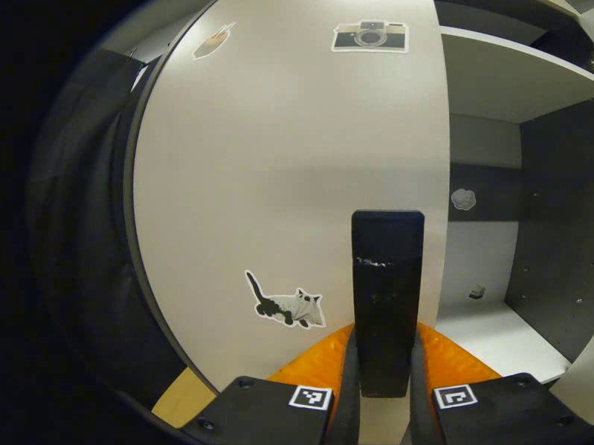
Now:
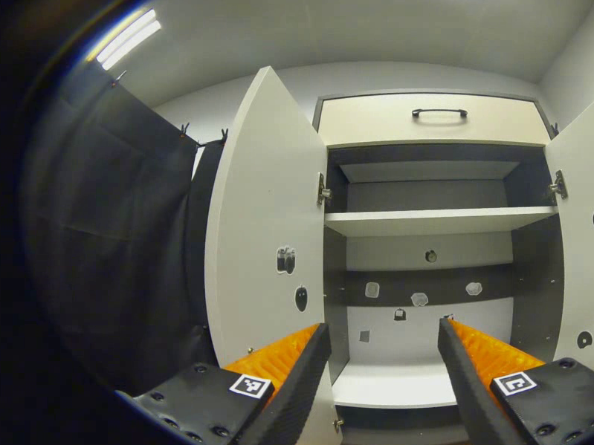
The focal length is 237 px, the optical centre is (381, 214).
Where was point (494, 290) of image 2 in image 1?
[493, 207]
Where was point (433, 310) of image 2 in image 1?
hidden
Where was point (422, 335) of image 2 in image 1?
hidden
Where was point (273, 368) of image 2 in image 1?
on the gripper
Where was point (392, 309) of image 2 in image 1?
hidden
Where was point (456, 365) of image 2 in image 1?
on the gripper
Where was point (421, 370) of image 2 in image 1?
hidden
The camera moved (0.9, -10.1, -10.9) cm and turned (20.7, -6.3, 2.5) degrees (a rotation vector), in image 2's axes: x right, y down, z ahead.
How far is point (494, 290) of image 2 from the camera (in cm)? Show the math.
Match in image 1: (493, 207)
Lens distortion: too large to triangulate
Depth by eye ≈ 65.6 cm
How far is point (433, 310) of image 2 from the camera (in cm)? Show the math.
Match in image 1: hidden, so can't triangulate
Depth by eye ≈ 66.7 cm
